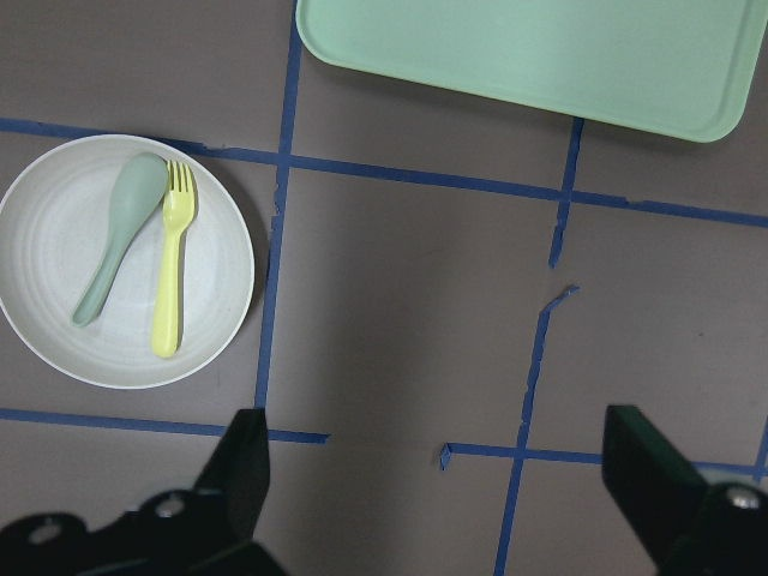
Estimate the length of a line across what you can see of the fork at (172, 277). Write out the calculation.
Actual span: about 15.9 cm
Edge pixels: (165, 357), (183, 163)
Span in the image = sqrt((183 - 165)^2 + (357 - 163)^2) = 195 px
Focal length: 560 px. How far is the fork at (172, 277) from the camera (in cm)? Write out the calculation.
Depth = focal length * actual span / span in the image = 560 * 15.9 / 195 = 45.7 cm
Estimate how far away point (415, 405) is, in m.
0.50
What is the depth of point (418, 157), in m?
0.46
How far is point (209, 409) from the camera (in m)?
0.49
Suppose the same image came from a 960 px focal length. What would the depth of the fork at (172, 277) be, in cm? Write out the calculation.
Depth = focal length * actual span / span in the image = 960 * 15.9 / 195 = 78.3 cm
